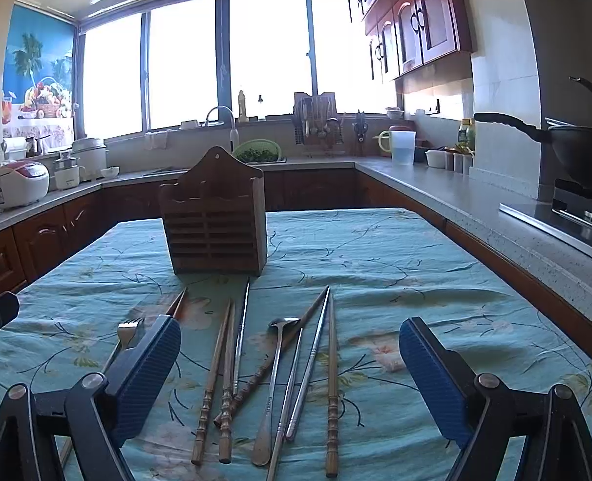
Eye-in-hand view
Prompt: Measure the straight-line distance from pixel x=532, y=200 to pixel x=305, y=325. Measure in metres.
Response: about 0.687m

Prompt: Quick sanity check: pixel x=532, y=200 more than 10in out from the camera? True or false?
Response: true

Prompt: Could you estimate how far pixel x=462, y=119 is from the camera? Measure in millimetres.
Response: about 1183mm

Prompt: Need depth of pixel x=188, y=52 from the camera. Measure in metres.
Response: about 1.879m

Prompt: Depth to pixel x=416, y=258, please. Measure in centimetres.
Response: about 45.6cm

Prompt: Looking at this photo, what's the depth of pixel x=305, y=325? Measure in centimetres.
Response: about 31.2cm

